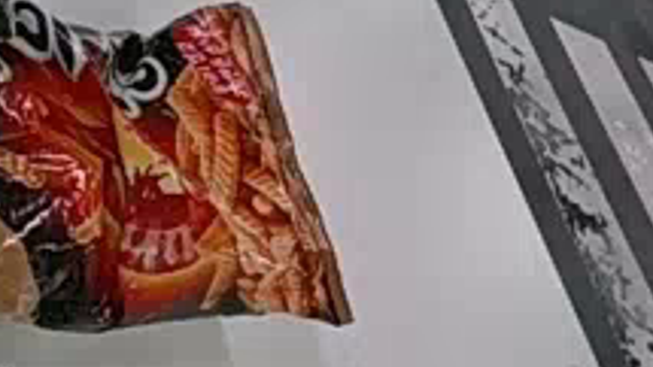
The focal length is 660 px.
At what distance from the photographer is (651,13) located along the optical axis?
4686 mm

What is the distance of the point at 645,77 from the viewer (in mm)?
3831

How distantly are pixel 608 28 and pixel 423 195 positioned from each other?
376.9 cm

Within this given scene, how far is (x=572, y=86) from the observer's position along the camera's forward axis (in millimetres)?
3029

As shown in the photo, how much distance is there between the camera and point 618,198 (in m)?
2.757

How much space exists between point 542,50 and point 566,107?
31.3cm

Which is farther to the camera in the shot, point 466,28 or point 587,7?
point 587,7

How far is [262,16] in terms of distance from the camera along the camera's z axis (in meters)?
0.447

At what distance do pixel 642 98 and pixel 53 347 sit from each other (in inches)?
148.87

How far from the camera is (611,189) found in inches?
108.59

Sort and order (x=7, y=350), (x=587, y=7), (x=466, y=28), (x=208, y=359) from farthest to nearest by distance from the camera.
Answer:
(x=587, y=7) → (x=466, y=28) → (x=208, y=359) → (x=7, y=350)

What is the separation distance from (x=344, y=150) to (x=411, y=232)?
0.069 metres

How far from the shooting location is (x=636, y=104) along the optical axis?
3505mm

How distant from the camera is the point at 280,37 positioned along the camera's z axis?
1.474 ft

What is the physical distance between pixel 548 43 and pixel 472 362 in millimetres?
2934

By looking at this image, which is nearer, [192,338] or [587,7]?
[192,338]

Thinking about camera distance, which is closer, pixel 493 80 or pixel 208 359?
pixel 208 359

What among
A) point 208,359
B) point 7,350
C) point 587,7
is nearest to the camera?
point 7,350

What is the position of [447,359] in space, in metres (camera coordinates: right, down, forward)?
(0.070, 0.105, 0.400)

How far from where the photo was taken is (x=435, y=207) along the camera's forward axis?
46.7 centimetres

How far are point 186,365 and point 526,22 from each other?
3042mm

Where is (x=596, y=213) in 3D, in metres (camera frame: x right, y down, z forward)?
(0.981, 0.114, 2.565)

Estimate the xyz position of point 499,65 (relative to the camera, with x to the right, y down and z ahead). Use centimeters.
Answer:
(64.8, -45.2, 263.6)
